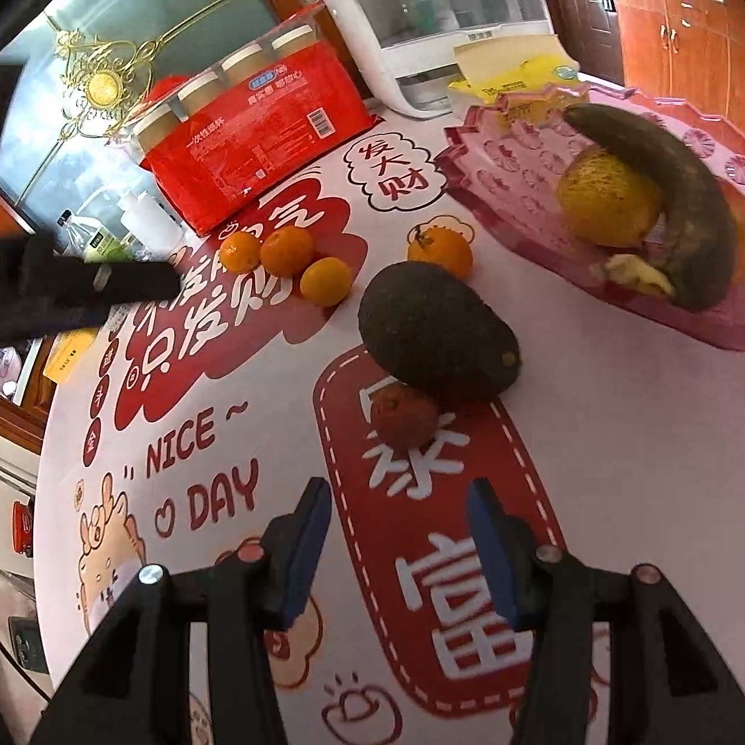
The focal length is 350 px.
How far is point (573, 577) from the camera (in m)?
0.07
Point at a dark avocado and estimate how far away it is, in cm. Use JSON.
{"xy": [427, 329], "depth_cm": 14.3}
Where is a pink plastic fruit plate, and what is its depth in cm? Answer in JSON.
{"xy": [504, 164], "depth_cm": 18.7}
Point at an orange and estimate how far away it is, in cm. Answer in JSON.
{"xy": [287, 252], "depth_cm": 24.6}
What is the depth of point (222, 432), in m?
0.22
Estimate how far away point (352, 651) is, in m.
0.14
